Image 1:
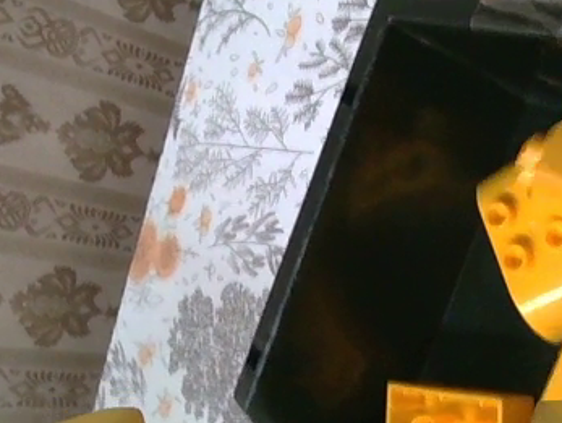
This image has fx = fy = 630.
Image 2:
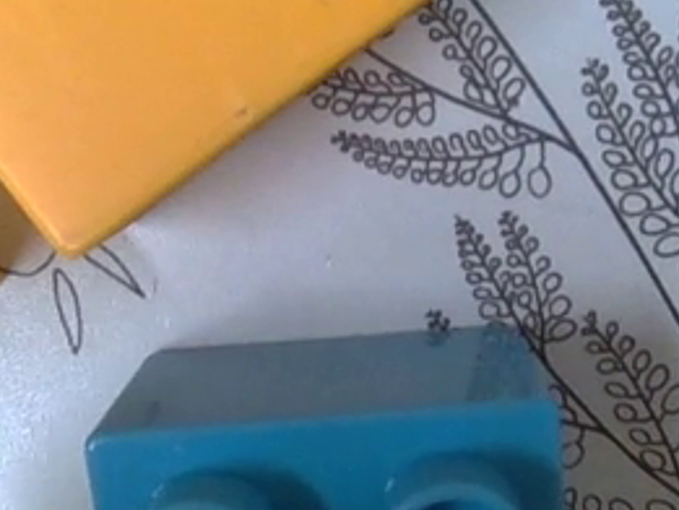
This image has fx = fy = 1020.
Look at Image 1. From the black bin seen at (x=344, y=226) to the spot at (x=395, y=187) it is 2 cm.
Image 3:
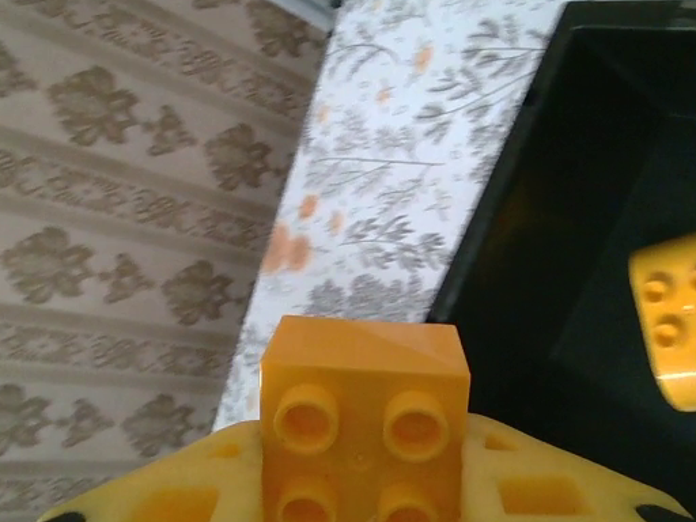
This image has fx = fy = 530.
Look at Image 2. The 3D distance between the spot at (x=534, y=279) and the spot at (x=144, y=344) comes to 3 cm.
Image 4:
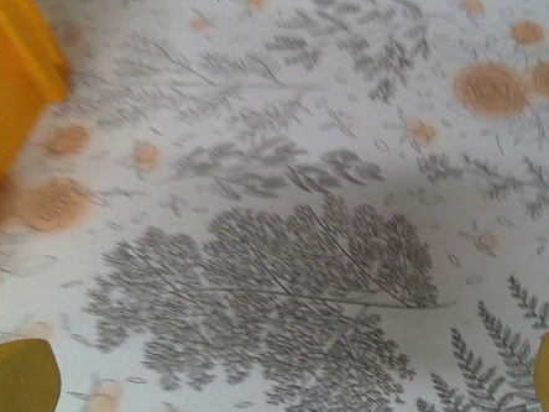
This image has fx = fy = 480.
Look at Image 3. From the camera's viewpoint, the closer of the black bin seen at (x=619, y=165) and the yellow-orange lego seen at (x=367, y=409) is the yellow-orange lego.
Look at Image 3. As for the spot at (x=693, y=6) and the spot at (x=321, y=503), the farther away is the spot at (x=693, y=6).
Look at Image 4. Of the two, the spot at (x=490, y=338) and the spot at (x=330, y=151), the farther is the spot at (x=330, y=151).
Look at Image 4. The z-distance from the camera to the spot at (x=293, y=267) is 22 cm.
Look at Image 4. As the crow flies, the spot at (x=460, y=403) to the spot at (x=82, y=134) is 23 cm.
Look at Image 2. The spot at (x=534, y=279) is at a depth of 8 cm.
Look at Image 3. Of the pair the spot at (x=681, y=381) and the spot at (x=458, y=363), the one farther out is the spot at (x=681, y=381).
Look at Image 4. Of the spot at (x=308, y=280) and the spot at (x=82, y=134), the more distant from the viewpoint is the spot at (x=82, y=134).
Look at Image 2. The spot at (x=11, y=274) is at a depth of 8 cm.
